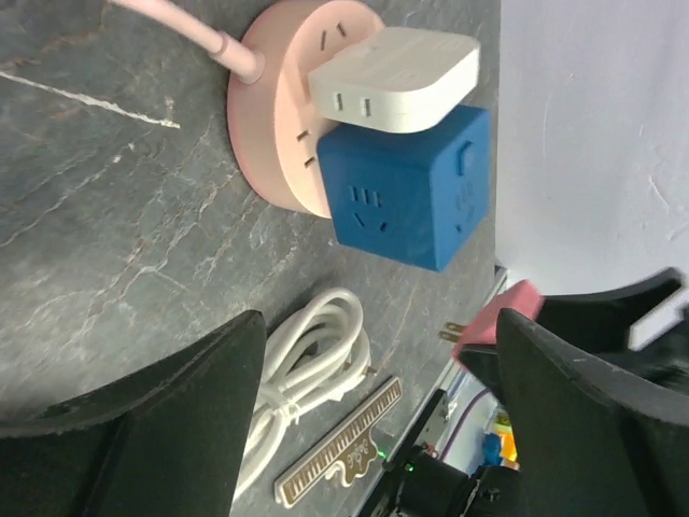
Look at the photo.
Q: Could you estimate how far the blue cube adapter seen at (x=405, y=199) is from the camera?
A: 195 millimeters.
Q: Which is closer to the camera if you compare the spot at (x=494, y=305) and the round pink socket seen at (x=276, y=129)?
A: The round pink socket seen at (x=276, y=129).
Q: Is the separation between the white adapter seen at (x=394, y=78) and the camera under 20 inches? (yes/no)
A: Yes.
